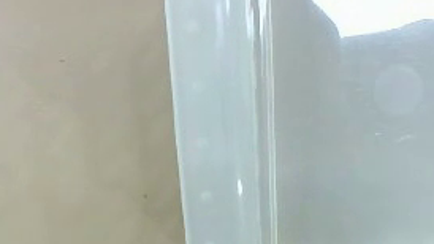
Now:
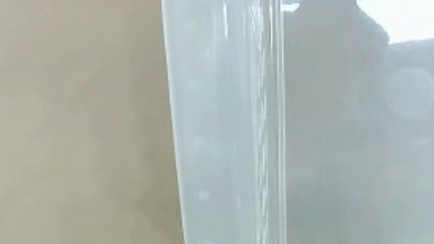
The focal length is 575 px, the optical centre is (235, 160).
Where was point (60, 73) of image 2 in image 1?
out of view
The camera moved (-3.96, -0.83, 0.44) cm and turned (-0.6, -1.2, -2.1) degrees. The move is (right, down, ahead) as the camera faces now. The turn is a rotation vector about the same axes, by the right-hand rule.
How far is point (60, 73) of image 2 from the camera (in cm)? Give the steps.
Same point in image 1: out of view, so can't triangulate
Estimated depth ~ 17.3 cm
